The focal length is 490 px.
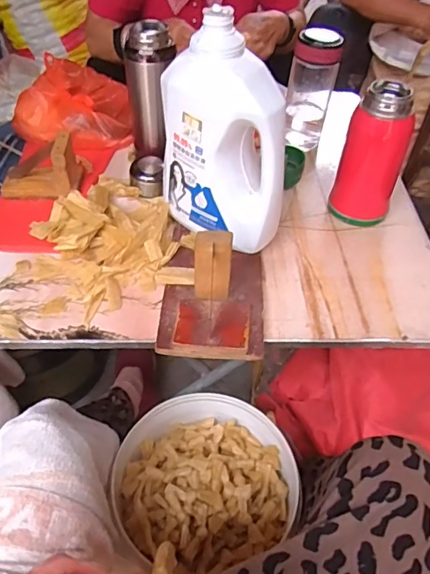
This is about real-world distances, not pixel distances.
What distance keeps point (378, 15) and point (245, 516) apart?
1301mm

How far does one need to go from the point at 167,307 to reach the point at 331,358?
518 mm

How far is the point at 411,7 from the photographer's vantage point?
1.27 m

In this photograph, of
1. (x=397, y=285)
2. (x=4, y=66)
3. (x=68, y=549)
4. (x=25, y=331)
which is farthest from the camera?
(x=4, y=66)

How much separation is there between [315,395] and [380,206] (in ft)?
1.44

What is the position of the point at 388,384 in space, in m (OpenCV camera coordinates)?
(0.321, 0.181, 0.924)

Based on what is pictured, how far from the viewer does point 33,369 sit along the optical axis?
870 mm

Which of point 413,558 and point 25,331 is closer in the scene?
point 413,558

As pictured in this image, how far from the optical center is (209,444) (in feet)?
2.56

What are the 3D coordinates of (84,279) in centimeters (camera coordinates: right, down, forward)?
(-16.4, -0.9, 61.3)

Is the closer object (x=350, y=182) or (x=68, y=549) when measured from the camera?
(x=68, y=549)

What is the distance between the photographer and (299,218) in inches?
28.05

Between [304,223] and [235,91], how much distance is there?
258 mm

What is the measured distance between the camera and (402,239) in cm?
67.9

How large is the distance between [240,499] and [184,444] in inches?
4.92

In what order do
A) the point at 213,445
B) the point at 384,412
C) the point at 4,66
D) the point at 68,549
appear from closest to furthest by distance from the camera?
the point at 68,549, the point at 213,445, the point at 384,412, the point at 4,66

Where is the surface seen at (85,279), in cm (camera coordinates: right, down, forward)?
(-16.3, -1.0, 61.3)

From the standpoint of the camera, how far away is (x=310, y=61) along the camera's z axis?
744 mm

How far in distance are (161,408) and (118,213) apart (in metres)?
0.31

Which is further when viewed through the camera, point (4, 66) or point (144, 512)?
point (4, 66)

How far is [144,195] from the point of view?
736mm

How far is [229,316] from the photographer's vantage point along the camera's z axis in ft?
1.81

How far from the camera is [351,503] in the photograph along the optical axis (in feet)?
1.51
